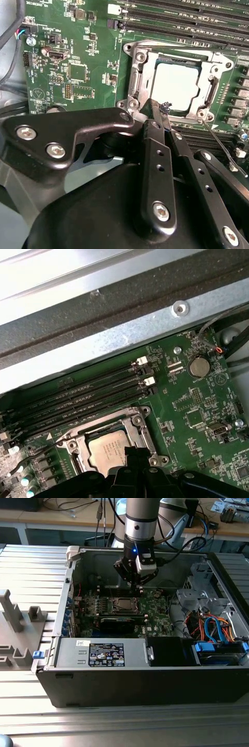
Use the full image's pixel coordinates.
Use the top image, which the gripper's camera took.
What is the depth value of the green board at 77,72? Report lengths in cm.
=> roughly 20.0 centimetres
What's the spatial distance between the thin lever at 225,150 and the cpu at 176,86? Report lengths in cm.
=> roughly 9.1 centimetres
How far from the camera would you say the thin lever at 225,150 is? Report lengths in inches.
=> roughly 8.4 inches
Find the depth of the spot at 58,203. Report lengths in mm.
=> roughly 63 millimetres
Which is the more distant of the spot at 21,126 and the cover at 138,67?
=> the cover at 138,67
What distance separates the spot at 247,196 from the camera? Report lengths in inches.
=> roughly 3.5 inches
